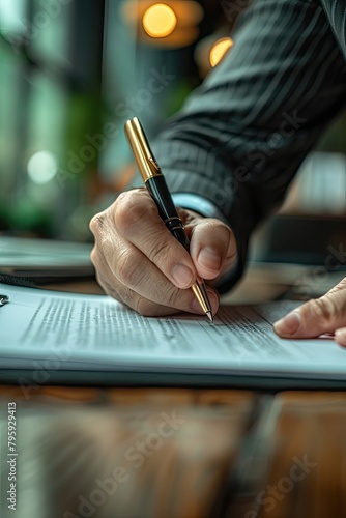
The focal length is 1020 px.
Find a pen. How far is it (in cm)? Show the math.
Pixel: (163, 198)
Edge pixels: (130, 121), (210, 320)
Size in pixels = sqrt((210 - 130)^2 + (320 - 121)^2) = 214 px
Physical size: about 13.4 cm
Depth = focal length * physical size / size in pixels = 1020 * 13.4 / 214 = 63.9 cm
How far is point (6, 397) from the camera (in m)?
0.47
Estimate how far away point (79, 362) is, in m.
0.47
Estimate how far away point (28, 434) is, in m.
0.47
